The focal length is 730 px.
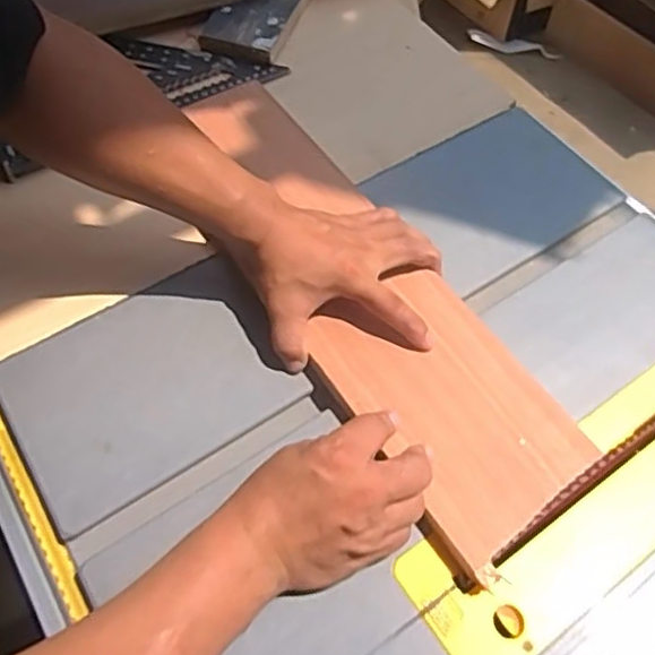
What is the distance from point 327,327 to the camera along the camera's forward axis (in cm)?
57.5

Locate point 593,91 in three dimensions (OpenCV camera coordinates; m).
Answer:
(0.802, -0.714, 2.104)

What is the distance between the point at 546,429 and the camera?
536mm

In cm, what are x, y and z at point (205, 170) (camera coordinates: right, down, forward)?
(-8.9, -11.6, 52.4)

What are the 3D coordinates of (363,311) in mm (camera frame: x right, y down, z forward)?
(29, -14, 570)

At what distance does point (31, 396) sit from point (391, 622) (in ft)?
1.007

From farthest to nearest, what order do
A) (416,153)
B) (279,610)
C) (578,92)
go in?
(578,92), (416,153), (279,610)

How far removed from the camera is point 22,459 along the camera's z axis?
1.790 feet

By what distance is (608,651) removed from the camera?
1.584 feet

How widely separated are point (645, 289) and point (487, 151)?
0.206 m

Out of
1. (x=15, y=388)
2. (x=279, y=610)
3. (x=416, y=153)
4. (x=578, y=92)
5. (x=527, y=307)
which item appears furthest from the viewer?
(x=578, y=92)

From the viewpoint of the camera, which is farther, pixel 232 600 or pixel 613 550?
pixel 613 550

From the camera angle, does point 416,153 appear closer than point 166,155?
No

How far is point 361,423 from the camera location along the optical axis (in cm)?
48.6

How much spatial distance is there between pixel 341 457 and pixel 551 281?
28.8cm

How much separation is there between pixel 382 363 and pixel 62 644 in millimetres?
279

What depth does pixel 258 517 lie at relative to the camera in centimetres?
45.8

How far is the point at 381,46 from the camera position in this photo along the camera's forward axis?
2.615 feet

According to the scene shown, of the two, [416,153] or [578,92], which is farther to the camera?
[578,92]

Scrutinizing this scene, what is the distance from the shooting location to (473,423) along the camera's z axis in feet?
1.754

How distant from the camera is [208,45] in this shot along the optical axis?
767 mm

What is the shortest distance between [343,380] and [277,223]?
129 millimetres

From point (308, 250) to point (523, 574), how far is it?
271mm
